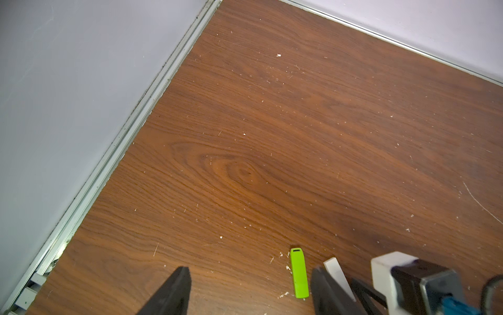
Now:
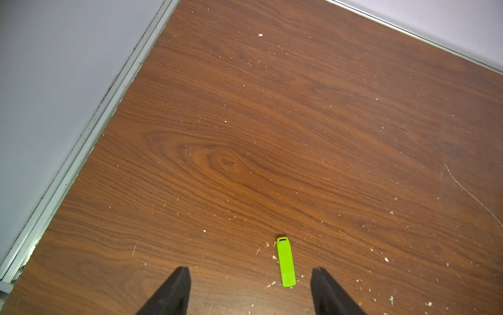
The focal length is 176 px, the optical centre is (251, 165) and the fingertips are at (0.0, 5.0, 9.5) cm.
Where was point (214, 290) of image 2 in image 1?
[228, 296]
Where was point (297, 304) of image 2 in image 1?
out of view
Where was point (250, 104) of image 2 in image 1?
[268, 118]
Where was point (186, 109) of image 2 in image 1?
[208, 122]
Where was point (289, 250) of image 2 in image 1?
[303, 261]
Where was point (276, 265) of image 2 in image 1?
[289, 276]
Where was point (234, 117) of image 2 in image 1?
[252, 130]
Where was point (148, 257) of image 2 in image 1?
[167, 259]
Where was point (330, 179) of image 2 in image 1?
[344, 193]
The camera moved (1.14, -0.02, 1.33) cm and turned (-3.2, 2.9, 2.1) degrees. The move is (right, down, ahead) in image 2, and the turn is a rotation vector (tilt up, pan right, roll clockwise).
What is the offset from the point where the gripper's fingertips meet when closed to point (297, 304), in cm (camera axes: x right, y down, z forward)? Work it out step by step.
Match in image 1: out of view, so can't triangulate
Depth ≈ 23.3 cm
Right of the camera ≈ 6.1 cm
Down from the camera ≈ 17.0 cm
Offset = (right, down, depth) - fingertips = (6.1, 17.0, 23.3) - (0.0, 5.0, 9.5) = (6.1, 12.0, 13.8) cm
Would the fingertips close on that exact spot? no
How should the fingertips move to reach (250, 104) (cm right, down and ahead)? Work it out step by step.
Match in image 1: (268, 118)
Lens distortion: small
Corrected for the turn = (268, 118) rotated by (3.2, -2.9, -2.1) degrees = (257, 107)
Disparity in x = 257 - 250 = 7 px, too small to triangulate
Depth ≈ 29.2 cm
Right of the camera ≈ -0.1 cm
Down from the camera ≈ -9.6 cm
Offset = (right, down, depth) - fingertips = (-0.1, -9.6, 29.2) - (0.0, 5.0, 9.5) = (-0.1, -14.6, 19.7) cm
Would the fingertips close on that exact spot? no
